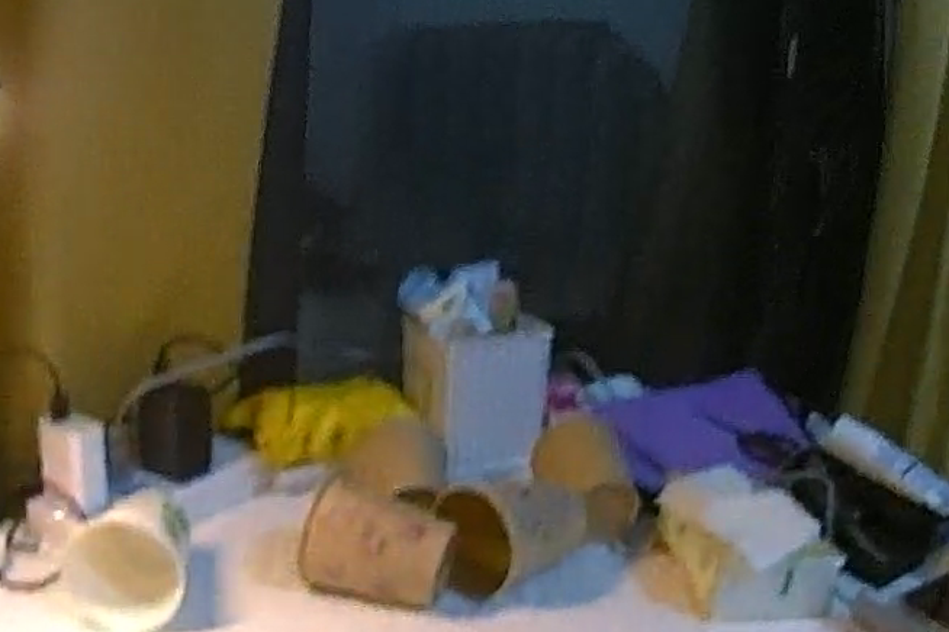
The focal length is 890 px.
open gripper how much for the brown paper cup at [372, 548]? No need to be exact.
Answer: I'd estimate 0.06 m.
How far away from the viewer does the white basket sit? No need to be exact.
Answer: About 0.70 m from the camera.
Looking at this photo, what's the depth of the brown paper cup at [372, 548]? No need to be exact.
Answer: 0.52 m, roughly.
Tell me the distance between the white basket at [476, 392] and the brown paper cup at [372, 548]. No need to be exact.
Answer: Somewhere around 0.22 m.
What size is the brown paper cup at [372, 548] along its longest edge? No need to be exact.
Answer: I'd say 0.09 m.
